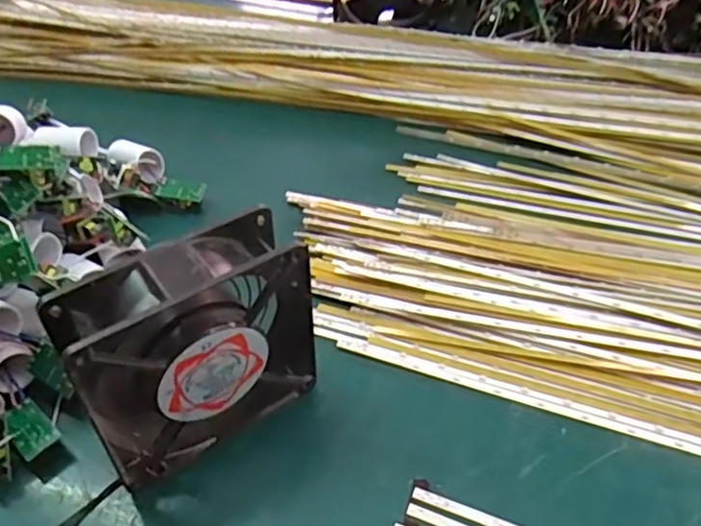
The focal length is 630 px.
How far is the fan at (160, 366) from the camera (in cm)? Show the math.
Opposite edges: (69, 379), (309, 258)
True span: about 13.9 cm
Span in the image = sqrt((309 - 69)^2 + (379 - 258)^2) = 269 px
Depth = focal length * true span / span in the image = 630 * 13.9 / 269 = 32.6 cm
